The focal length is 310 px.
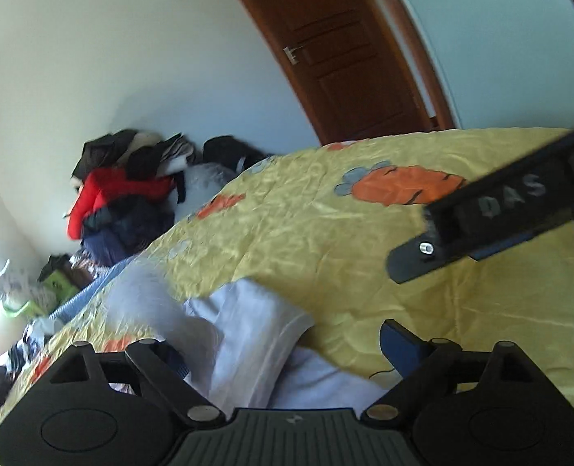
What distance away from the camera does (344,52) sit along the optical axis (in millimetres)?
1897

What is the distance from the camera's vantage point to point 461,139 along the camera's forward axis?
0.384 m

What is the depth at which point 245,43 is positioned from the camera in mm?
1810

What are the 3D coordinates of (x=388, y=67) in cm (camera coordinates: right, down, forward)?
(74.7, -125.8, 196.3)

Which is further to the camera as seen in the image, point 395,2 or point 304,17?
point 304,17

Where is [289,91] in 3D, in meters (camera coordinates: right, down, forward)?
(0.013, -0.993, 1.982)

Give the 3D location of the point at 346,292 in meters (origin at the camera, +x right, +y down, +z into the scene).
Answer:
(0.052, 0.051, 0.257)

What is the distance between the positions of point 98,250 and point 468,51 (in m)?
1.855

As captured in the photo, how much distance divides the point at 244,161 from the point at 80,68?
5.067 feet

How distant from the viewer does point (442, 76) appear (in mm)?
964

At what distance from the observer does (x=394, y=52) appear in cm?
192.5

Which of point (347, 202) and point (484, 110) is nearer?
point (347, 202)

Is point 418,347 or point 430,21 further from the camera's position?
point 430,21

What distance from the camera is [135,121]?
1.895 metres

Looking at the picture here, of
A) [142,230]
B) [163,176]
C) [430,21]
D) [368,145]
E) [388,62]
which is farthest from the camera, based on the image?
[388,62]

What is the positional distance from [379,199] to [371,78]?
6.663 feet

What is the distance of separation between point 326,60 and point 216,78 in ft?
2.546

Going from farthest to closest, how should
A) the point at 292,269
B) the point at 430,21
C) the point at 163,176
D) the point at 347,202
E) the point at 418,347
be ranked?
the point at 163,176
the point at 430,21
the point at 347,202
the point at 292,269
the point at 418,347

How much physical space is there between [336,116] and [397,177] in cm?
185.5

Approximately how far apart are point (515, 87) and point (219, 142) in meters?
1.701

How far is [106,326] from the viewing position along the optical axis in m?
0.463

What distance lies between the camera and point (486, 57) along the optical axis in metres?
0.738

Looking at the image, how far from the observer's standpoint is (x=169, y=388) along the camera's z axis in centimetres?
6.6
